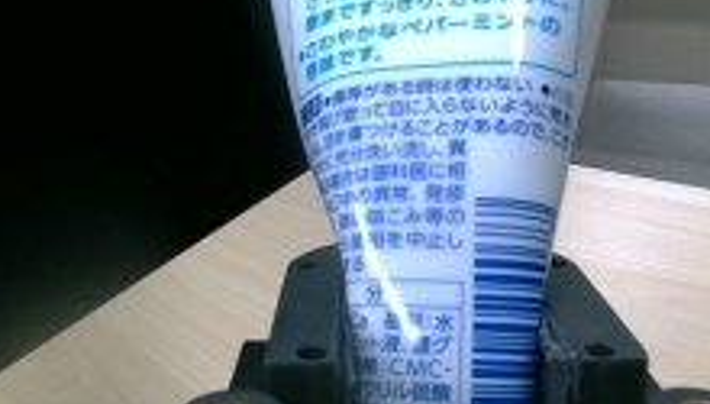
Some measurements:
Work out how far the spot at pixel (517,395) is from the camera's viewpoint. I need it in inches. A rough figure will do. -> 3
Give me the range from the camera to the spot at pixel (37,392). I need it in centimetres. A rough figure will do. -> 45
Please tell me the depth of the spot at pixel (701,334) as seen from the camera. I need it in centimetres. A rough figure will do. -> 34
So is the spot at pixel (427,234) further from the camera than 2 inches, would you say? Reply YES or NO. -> YES
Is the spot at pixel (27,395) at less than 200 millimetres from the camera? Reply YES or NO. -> NO
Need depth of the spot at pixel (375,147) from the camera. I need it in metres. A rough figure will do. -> 0.08
